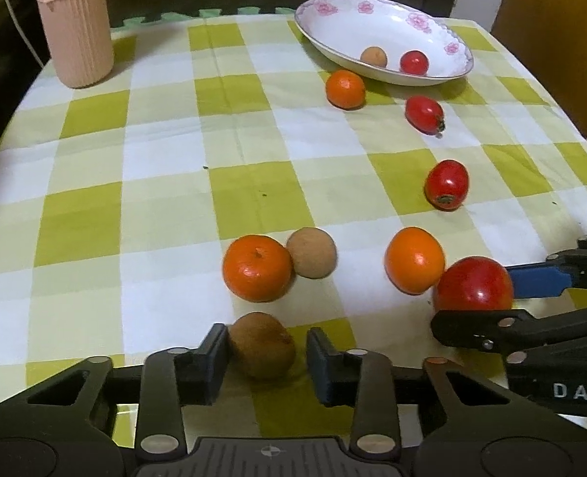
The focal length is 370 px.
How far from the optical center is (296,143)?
0.253 m

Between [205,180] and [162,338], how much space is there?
10.4 cm

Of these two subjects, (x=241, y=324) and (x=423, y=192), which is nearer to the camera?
(x=241, y=324)

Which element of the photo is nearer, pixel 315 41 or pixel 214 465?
pixel 214 465

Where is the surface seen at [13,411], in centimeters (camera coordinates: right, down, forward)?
(-6.0, 3.7, 5.5)

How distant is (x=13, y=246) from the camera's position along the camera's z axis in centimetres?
17.6

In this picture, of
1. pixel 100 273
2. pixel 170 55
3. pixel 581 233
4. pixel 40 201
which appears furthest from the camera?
pixel 170 55

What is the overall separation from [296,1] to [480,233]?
1.160 feet

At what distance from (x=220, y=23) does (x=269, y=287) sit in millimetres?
327

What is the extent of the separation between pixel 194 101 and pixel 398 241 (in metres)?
0.191

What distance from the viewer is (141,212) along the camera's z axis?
20.4cm

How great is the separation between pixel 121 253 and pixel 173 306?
0.045 m

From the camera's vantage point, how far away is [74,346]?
152 millimetres

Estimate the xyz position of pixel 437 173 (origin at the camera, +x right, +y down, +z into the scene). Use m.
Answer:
(0.093, -0.043, 0.224)

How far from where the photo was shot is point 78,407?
0.064 metres

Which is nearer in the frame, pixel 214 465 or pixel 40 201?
pixel 214 465

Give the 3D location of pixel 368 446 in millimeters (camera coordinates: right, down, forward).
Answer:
(15, 39, 60)

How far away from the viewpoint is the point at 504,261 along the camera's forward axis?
217 millimetres

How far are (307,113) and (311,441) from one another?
0.253m

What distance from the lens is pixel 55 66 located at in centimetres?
24.7

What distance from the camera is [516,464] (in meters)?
0.048

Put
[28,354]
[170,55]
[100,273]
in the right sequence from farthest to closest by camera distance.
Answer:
[170,55] → [100,273] → [28,354]

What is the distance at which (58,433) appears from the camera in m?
0.053
